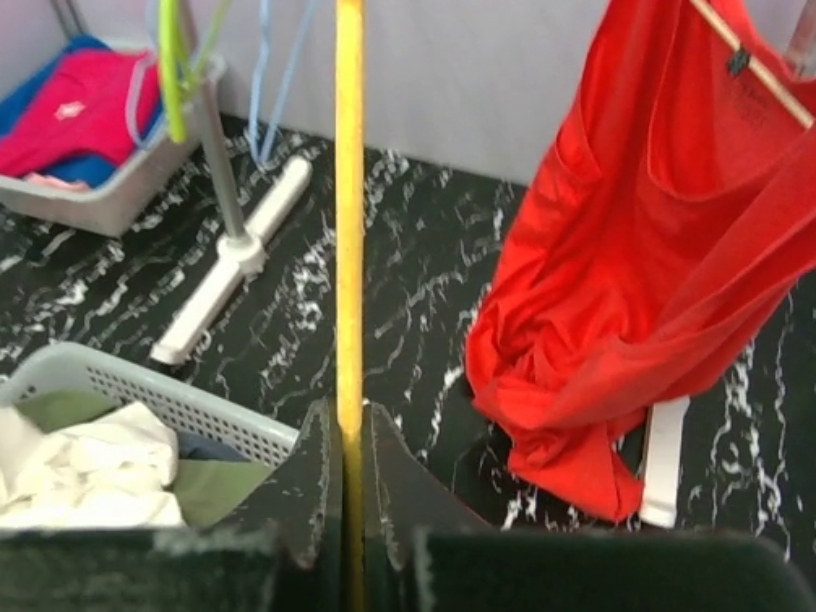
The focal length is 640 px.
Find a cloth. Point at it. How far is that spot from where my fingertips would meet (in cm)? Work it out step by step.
Where the fingertips would meet: pixel (354, 414), depth ≈ 14.9 cm
Cloth: pixel (682, 203), depth ≈ 46.0 cm
Ahead = object depth - fingertip depth = 46.0 - 14.9 = 31.1 cm
Right of the fingertips ≈ 23.5 cm
Down from the fingertips ≈ -11.2 cm
Distance = sqrt(ahead^2 + right^2 + down^2) = sqrt(31.1^2 + 23.5^2 + (-11.2)^2) = 40.6 cm
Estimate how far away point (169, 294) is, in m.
0.792
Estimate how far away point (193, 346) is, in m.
0.736
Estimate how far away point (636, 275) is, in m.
0.597
